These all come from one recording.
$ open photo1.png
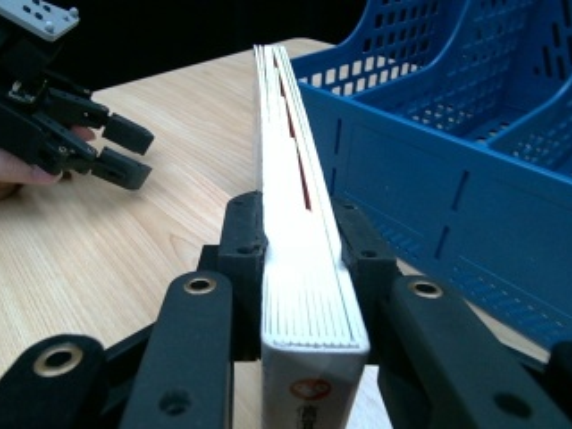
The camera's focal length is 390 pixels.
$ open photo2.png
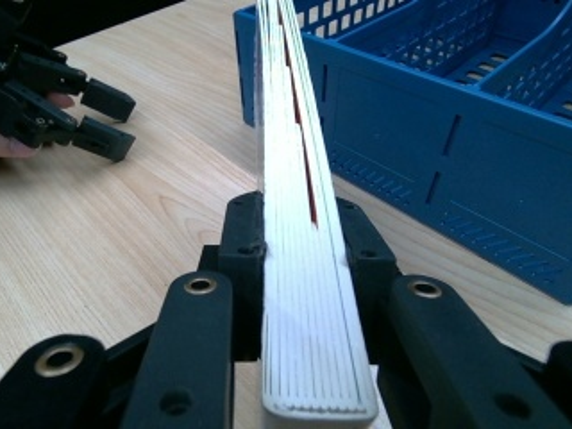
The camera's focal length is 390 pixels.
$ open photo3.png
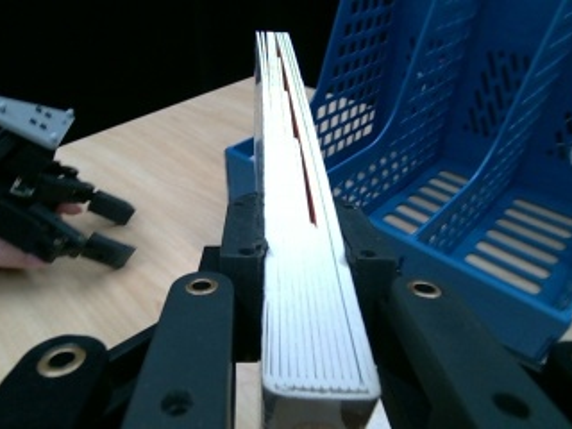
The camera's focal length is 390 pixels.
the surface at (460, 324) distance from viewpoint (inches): 2.6
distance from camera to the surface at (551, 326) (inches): 7.9
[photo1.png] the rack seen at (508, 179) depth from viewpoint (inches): 7.3
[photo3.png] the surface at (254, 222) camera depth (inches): 3.6
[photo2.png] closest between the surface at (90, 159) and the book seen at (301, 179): book seen at (301, 179)
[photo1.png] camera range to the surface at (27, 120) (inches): 9.4
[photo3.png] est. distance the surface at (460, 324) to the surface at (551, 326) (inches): 6.9
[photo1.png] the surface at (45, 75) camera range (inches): 11.2
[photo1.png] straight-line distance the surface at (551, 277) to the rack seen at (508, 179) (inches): 2.0
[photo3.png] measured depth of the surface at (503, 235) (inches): 14.9
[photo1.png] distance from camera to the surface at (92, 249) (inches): 10.2
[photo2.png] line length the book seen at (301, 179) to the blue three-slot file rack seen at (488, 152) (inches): 5.3
